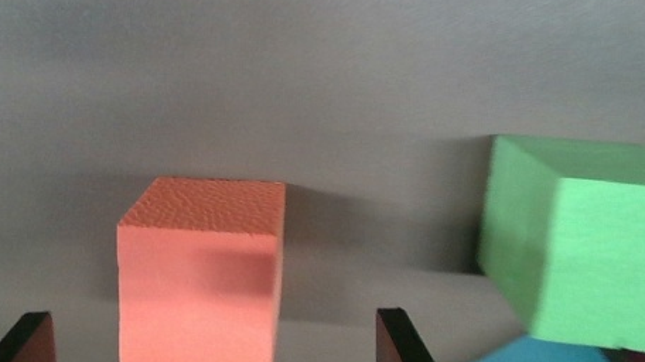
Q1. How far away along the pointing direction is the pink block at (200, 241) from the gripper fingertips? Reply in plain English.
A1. Depth-wise, along the approach, the pink block at (200, 241) lies in front of the fingers by 22 millimeters.

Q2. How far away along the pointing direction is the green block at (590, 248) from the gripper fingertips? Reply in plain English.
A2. Depth-wise, along the approach, the green block at (590, 248) lies in front of the fingers by 15 millimeters.

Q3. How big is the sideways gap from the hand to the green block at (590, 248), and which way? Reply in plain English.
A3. The arm's lateral step to align the jaws with the green block at (590, 248) is 122 millimeters right.

